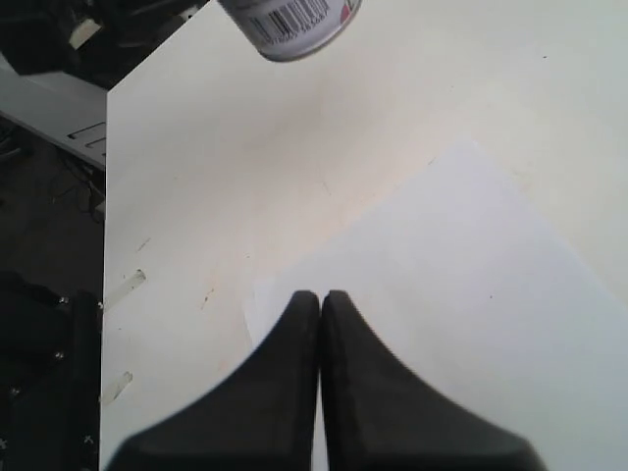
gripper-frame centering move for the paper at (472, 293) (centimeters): 9.9 right, 7.7 down
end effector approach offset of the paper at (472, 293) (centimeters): 16.3
